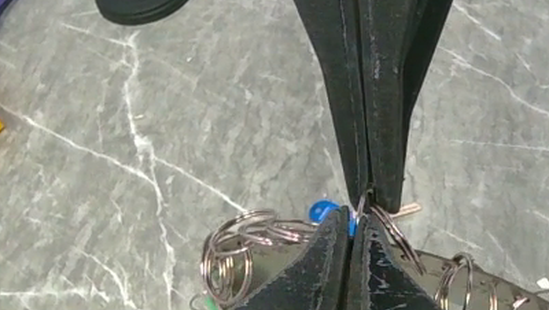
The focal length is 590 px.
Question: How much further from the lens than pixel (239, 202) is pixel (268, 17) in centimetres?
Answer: ~12.3 cm.

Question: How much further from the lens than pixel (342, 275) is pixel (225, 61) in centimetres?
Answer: ~49.6 cm.

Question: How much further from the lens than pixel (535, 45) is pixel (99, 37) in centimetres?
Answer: ~14.4 cm.

